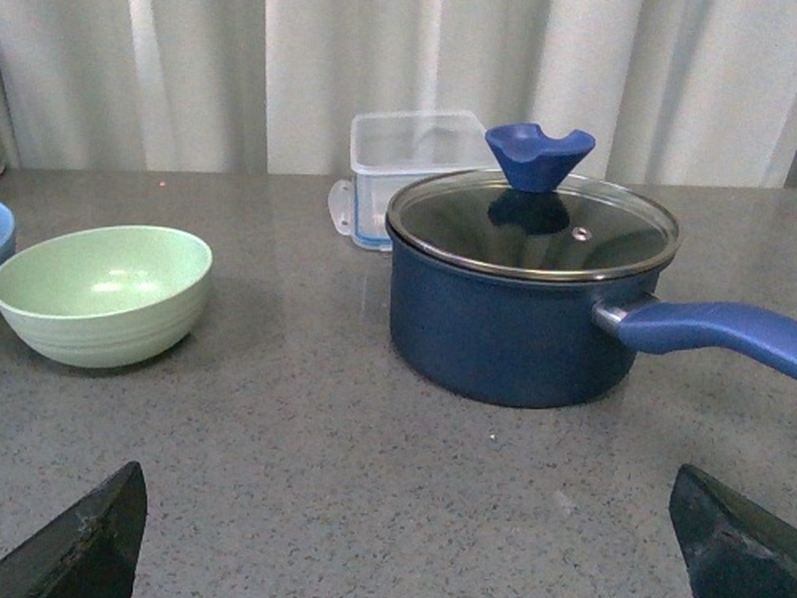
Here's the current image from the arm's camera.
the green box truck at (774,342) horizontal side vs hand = no green box truck visible
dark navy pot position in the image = (522,290)
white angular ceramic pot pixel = not visible
